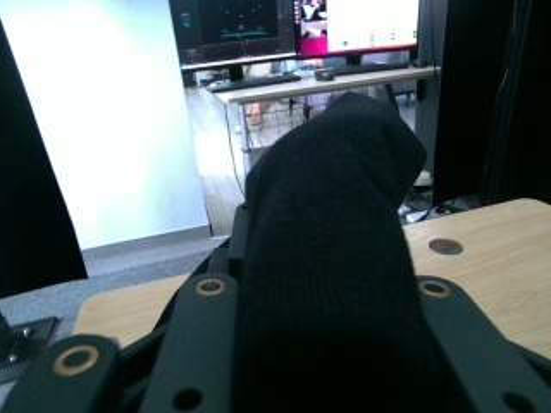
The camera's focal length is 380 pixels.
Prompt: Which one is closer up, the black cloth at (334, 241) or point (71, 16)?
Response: the black cloth at (334, 241)

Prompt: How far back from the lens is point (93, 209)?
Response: 1.81 metres

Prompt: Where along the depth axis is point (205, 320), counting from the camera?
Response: 0.07 metres

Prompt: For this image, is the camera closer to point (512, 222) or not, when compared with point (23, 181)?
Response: yes

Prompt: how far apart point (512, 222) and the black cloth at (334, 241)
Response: 0.68 metres

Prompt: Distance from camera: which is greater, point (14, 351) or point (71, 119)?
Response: point (71, 119)

